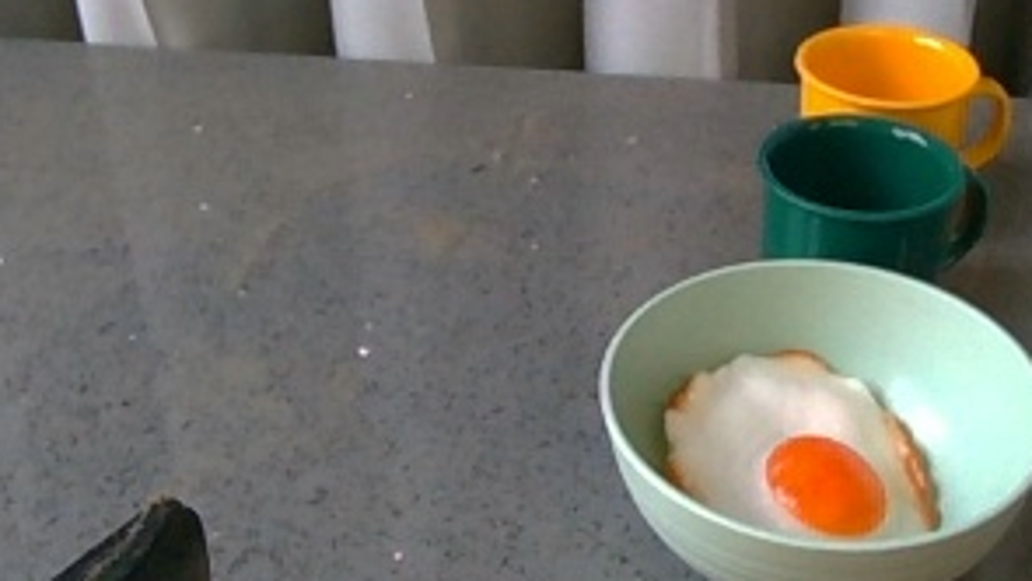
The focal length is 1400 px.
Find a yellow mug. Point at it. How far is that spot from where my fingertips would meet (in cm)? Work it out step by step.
Where the fingertips would meet: pixel (753, 553), depth ≈ 10.2 cm
Yellow mug: pixel (893, 71), depth ≈ 61.4 cm
Ahead = object depth - fingertip depth = 61.4 - 10.2 = 51.2 cm
Right of the fingertips ≈ 10.7 cm
Down from the fingertips ≈ -10.4 cm
Total distance = √(ahead² + right² + down²) = √(51.2² + 10.7² + (-10.4)²) = 53.3 cm
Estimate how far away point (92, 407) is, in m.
0.483
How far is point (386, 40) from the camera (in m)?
0.722
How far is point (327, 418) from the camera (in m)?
0.479
